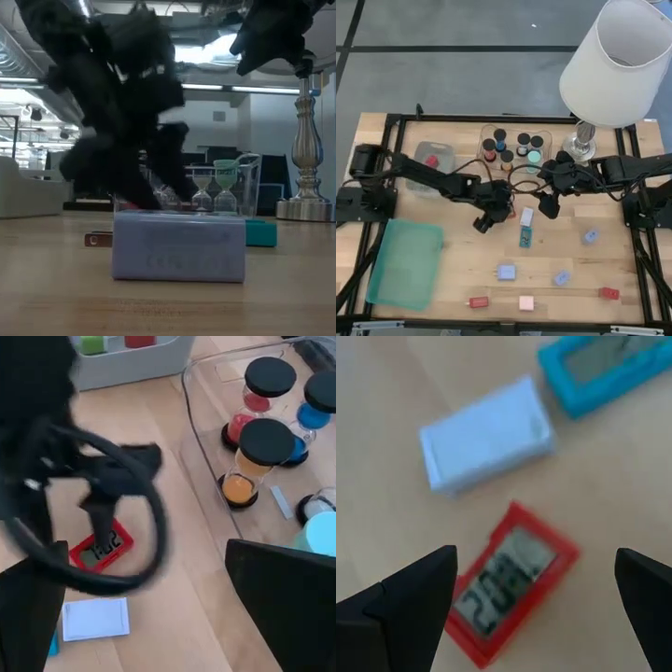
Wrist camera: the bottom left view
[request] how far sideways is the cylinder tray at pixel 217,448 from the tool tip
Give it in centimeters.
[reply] 10.6 centimeters to the right, roughly.
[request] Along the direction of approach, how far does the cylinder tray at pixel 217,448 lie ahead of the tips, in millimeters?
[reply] Roughly 279 millimeters ahead of the tips.
